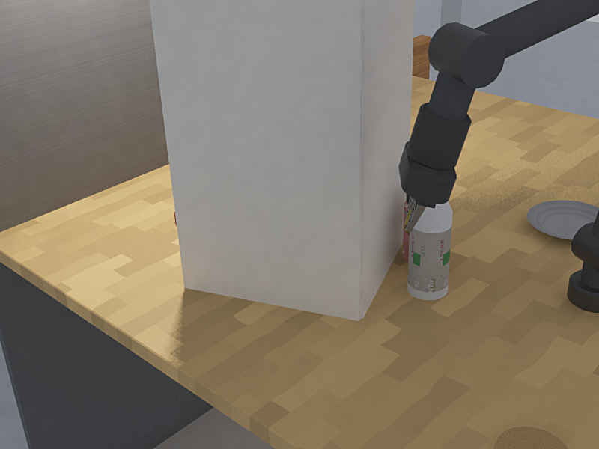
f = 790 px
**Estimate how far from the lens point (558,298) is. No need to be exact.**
122 cm

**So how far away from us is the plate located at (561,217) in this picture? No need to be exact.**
144 cm

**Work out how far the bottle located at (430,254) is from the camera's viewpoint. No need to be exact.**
119 cm

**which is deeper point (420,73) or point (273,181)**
point (420,73)

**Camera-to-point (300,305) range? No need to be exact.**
121 cm

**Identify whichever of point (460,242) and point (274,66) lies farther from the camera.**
point (460,242)

